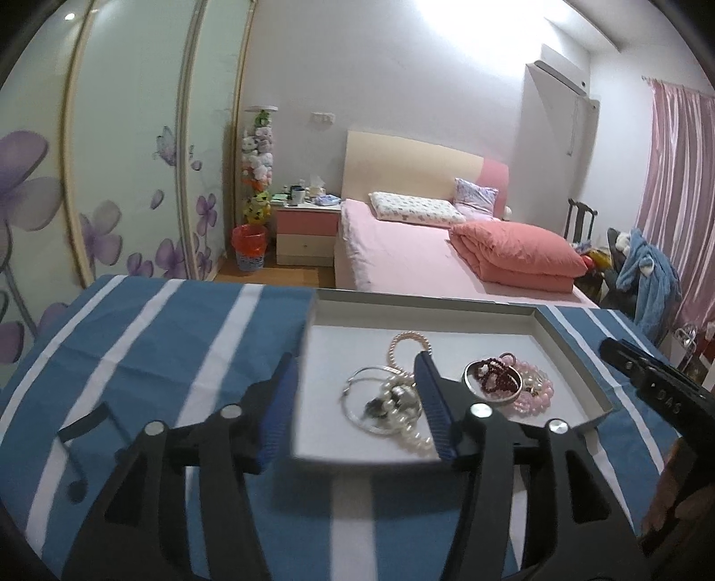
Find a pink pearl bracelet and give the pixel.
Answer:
(409, 342)

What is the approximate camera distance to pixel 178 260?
1.256 meters

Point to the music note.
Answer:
(77,491)

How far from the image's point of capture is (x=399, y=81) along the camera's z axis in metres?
1.674

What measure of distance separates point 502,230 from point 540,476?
140.7 cm

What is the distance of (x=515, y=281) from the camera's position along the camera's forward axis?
118.3 centimetres

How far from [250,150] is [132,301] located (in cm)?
177.1

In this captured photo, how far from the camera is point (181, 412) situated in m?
0.183

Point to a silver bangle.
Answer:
[492,385]

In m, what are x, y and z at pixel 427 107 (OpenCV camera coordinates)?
(0.577, -1.485, 1.802)

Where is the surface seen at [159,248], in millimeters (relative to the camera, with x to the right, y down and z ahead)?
(-927, -202, 1042)

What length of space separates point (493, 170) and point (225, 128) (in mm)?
2198

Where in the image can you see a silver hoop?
(358,402)

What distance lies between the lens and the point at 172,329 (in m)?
0.267

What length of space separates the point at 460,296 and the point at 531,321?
732 mm

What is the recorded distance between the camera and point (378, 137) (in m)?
1.870

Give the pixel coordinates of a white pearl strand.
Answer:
[409,427]

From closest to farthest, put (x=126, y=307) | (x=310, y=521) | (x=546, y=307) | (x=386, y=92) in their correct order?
(x=310, y=521), (x=126, y=307), (x=546, y=307), (x=386, y=92)

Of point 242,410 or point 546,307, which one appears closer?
point 242,410

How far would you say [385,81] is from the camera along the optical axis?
65.87 inches

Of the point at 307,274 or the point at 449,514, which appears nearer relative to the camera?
the point at 449,514

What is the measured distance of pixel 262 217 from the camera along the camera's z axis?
1926mm
